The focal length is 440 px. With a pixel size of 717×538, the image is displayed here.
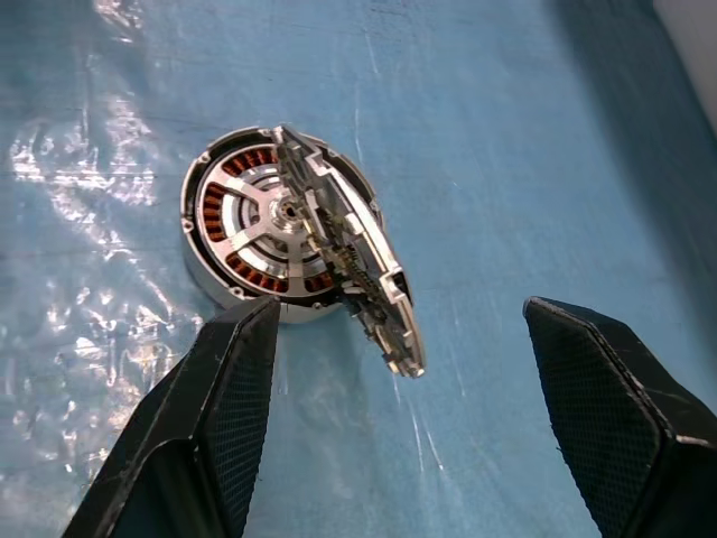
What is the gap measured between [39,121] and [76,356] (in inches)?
4.48

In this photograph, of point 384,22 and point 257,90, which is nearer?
point 257,90

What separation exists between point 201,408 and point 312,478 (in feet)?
0.497

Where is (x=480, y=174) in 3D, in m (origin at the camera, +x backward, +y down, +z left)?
(-0.317, -0.070, -0.093)

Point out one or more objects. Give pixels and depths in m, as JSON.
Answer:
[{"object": "round grey metal lid", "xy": [356, 263], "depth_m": 0.154}]

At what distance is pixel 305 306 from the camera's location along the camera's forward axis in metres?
0.196

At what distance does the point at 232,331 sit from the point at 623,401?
2.50 inches

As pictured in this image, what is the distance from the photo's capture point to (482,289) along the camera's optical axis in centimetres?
27.7

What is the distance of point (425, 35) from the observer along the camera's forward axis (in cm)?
34.9

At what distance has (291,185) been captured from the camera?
0.592 ft

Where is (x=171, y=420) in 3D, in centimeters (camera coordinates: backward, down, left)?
(-6.1, 2.1, 2.5)

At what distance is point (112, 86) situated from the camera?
0.745 feet

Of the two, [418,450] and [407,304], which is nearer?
[407,304]

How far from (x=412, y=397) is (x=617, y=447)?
0.169 metres

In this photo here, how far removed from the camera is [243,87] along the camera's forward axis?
26.1 cm

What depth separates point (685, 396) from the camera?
0.208ft

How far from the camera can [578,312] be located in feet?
0.280

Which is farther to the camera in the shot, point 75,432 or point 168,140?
point 168,140
